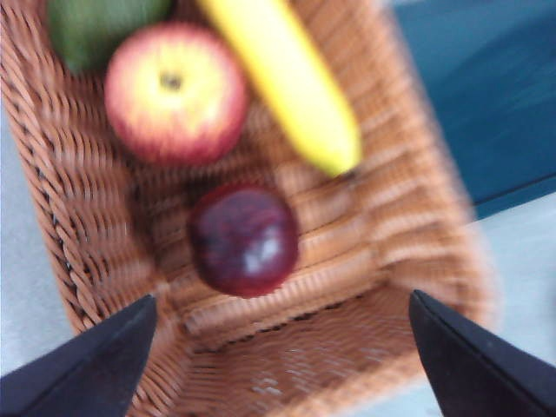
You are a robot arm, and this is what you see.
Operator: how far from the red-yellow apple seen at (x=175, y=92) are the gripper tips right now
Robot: It's 11.2 centimetres.
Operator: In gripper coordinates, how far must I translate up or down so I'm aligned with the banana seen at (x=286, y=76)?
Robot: The up/down offset of the banana seen at (x=286, y=76) from the tool axis, in the gripper's frame, is 6.4 centimetres up.
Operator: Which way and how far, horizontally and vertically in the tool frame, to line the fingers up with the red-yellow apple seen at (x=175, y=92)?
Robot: Move the gripper 5.0 centimetres left and 5.8 centimetres up.
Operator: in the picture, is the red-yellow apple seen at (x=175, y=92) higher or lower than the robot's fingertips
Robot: In the picture, the red-yellow apple seen at (x=175, y=92) appears higher than the robot's fingertips.
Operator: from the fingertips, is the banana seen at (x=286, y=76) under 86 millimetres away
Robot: Nope
